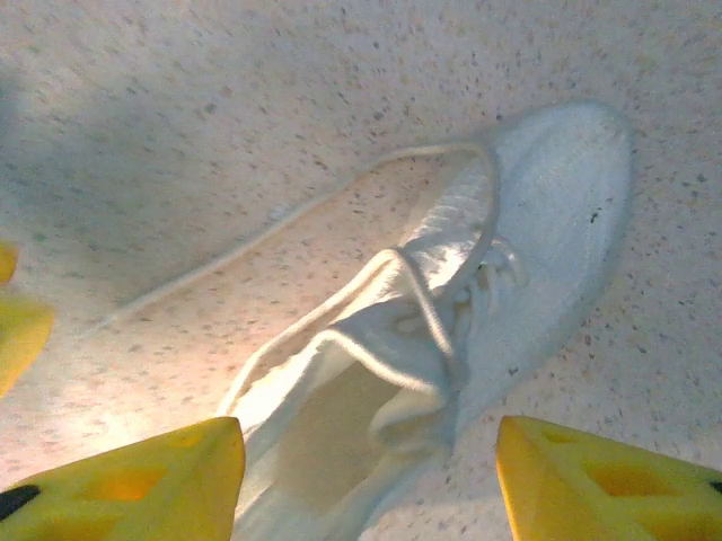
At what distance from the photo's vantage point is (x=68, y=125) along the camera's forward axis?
0.725 ft

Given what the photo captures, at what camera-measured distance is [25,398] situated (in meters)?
0.207

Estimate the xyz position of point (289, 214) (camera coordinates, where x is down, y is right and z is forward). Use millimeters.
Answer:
(-30, -36, 219)

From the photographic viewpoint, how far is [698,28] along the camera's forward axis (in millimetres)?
237

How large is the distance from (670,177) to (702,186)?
1.7 centimetres

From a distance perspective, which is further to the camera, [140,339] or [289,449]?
[140,339]

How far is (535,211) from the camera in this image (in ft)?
0.653

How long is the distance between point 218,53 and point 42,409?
196 millimetres

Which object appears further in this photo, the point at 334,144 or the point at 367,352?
the point at 334,144

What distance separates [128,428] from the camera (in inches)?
8.16

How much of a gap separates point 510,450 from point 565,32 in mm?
235

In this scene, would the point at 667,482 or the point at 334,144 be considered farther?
the point at 334,144

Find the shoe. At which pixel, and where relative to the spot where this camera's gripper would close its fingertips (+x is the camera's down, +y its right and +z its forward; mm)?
(452, 328), offset (-15, 32, 73)

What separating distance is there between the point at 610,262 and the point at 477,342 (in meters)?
0.089

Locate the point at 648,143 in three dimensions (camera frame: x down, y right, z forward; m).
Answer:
(-0.069, 0.150, 0.230)

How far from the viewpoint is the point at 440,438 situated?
14.6 centimetres

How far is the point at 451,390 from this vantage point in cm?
14.3

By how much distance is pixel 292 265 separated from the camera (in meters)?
0.218
